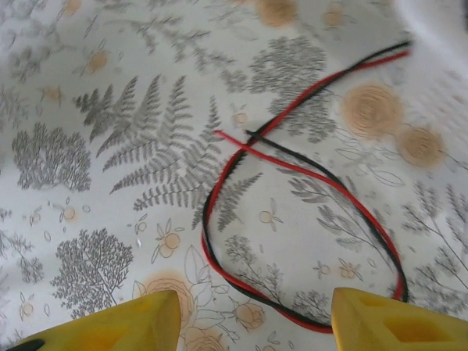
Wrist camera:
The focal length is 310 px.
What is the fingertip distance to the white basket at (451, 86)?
20.7 cm
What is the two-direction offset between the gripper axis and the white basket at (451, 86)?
right 13.7 cm; up 4.7 cm
